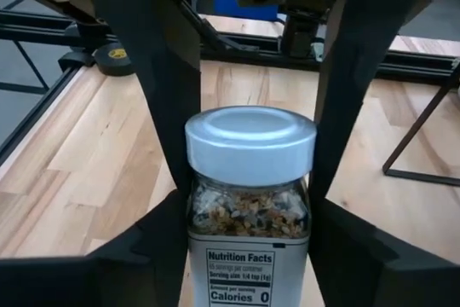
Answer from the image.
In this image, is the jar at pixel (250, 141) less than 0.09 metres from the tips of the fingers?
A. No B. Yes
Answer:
B
